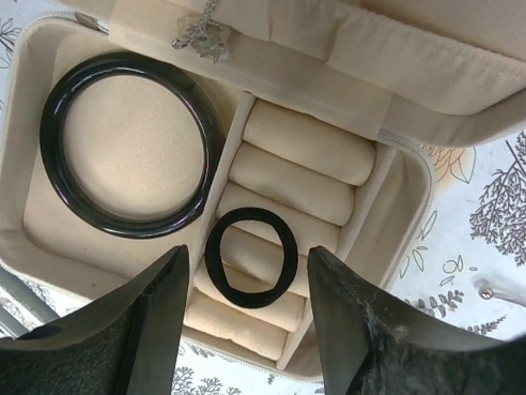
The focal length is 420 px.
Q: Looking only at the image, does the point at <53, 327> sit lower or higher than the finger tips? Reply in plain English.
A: In the image, the point at <53, 327> appears lower than the finger tips.
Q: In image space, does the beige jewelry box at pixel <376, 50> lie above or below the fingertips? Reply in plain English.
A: In the picture, the beige jewelry box at pixel <376, 50> is above the fingertips.
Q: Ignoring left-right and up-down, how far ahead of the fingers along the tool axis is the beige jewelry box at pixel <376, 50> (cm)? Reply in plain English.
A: Looking down the gripper's axis, the fingertips are behind the beige jewelry box at pixel <376, 50> by 2.5 cm.
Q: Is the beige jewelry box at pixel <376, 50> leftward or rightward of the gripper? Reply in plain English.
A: To bring the tool in line with the beige jewelry box at pixel <376, 50>, nudge it right.
